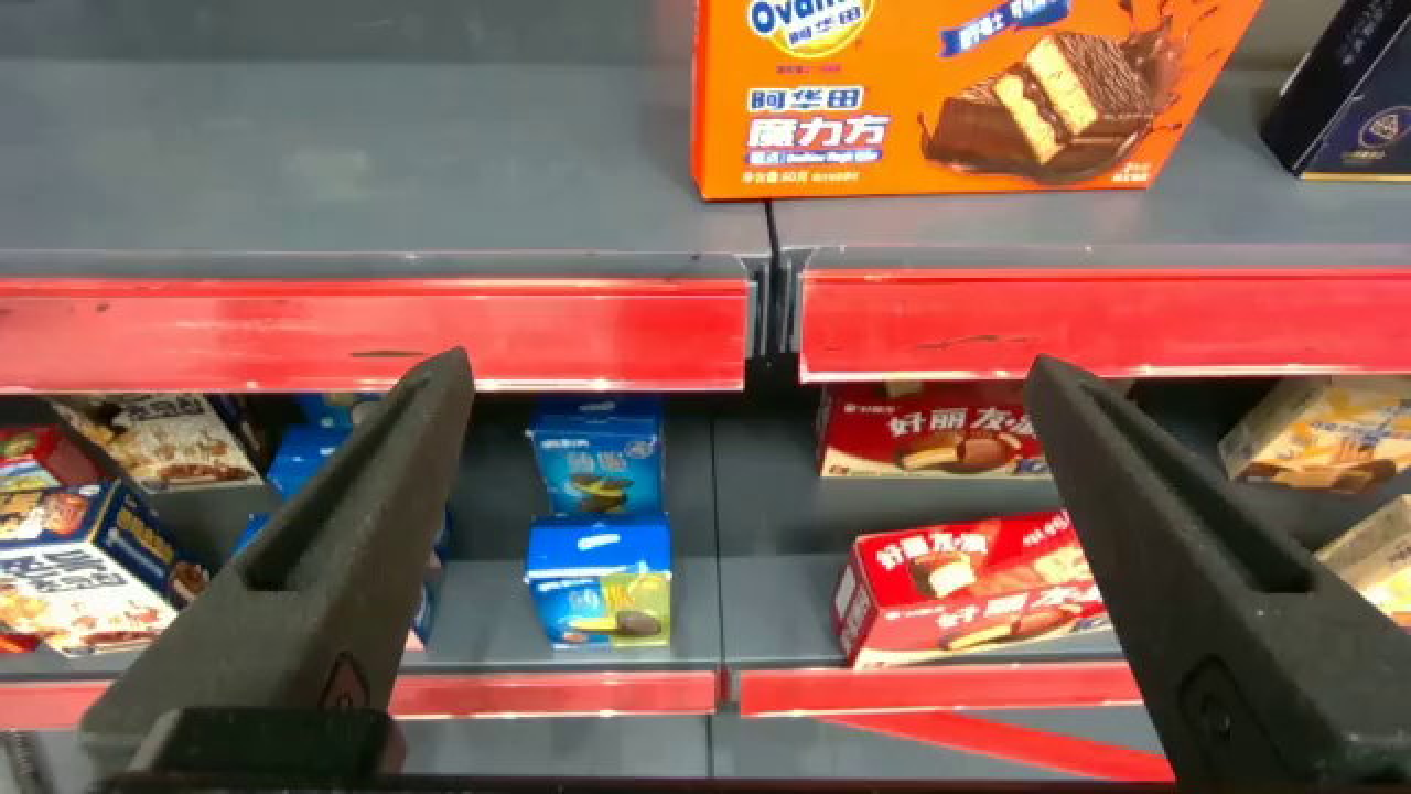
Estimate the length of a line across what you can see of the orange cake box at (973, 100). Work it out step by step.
Physical span ≈ 17.3 cm
Endpoints: (695, 100), (1200, 100)
Apparent span = 1200 − 695 = 505 px
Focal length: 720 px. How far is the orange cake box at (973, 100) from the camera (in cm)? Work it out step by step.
Distance from the camera = focal length × physical span / apparent span = 720 × 17.3 / 505 = 24.7 cm
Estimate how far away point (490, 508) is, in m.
0.63
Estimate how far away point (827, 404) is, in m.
0.61
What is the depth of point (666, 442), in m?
0.68
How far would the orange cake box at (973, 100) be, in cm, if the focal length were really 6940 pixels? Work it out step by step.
Distance from the camera = focal length × physical span / apparent span = 6940 × 17.3 / 505 = 237.7 cm
